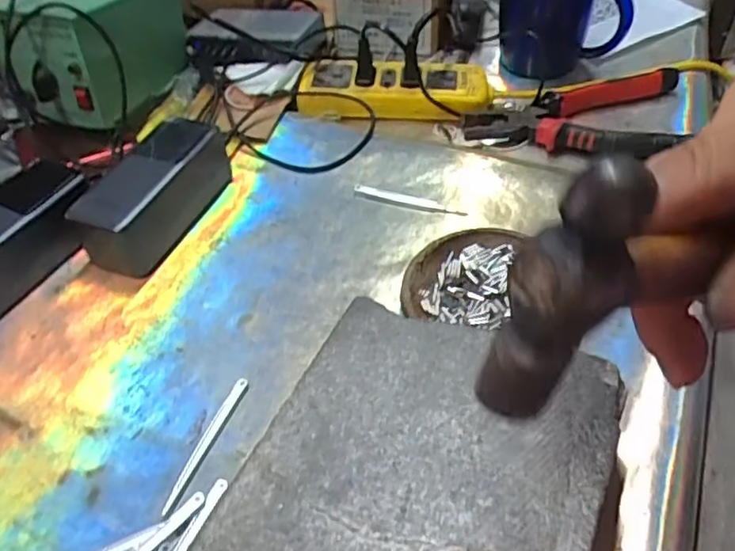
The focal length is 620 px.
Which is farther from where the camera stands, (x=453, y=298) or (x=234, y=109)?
(x=234, y=109)

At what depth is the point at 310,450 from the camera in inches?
11.59

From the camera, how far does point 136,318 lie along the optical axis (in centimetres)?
42.8

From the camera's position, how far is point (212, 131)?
0.487 metres

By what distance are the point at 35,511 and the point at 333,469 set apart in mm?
178

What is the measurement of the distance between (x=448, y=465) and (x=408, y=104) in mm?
374

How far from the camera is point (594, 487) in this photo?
0.278 meters

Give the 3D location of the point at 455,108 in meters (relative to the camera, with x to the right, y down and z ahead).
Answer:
(0.080, -0.152, 0.565)

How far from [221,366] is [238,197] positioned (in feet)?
0.538

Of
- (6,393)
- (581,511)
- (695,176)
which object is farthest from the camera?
(6,393)

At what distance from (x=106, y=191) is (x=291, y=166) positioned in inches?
5.79

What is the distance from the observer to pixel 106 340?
41.3cm

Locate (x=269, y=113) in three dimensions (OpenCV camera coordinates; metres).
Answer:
(-0.087, -0.145, 0.557)

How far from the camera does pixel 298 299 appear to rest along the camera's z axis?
43.1 centimetres

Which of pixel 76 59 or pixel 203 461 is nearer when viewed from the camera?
pixel 203 461

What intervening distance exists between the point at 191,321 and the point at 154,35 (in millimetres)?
333

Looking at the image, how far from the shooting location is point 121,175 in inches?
17.91

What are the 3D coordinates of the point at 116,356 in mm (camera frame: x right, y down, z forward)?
(-163, 53, 404)

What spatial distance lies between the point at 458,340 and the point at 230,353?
156mm

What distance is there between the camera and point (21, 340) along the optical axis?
1.379 ft

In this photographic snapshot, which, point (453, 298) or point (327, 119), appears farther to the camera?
point (327, 119)

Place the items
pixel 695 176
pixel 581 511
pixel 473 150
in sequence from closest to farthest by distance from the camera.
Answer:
pixel 695 176, pixel 581 511, pixel 473 150

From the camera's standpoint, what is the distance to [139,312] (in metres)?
0.431
